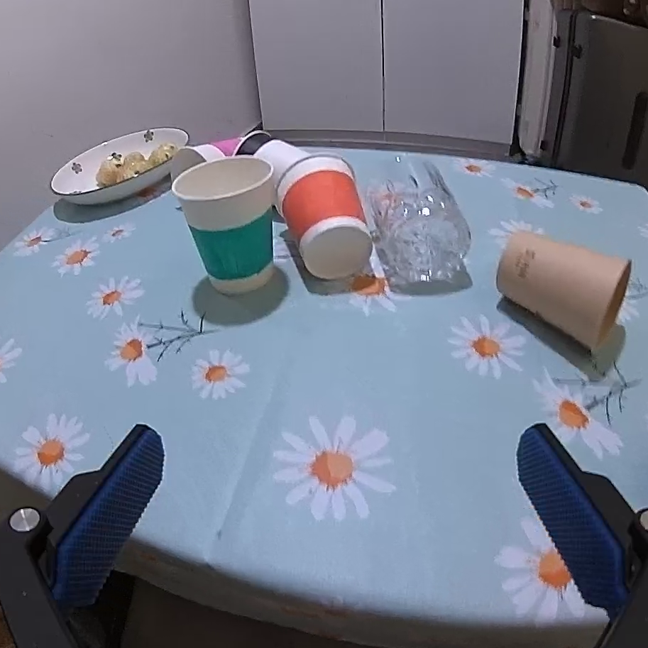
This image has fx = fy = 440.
With the camera held level facing north, which way from centre lies the brown paper cup at pixel column 572, row 285, west or east? Format: JSON
=> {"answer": "east"}
If this shot were displayed mirrored, like a selfie preview, is the brown paper cup at pixel column 572, row 285 on the right or left of the teal-sleeved cup at pixel column 225, row 199? Format: JSON
=> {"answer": "left"}
